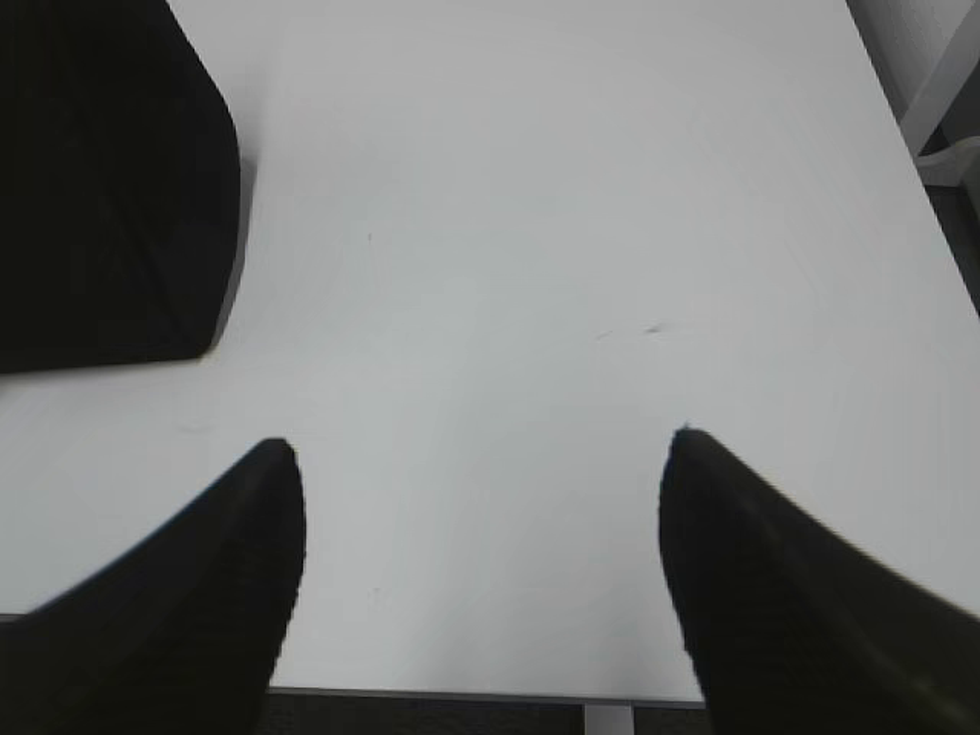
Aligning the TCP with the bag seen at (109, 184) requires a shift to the left.
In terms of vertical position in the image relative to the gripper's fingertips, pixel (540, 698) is further down.
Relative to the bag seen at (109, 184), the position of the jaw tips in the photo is lower.
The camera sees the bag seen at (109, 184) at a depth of 32.5 centimetres.
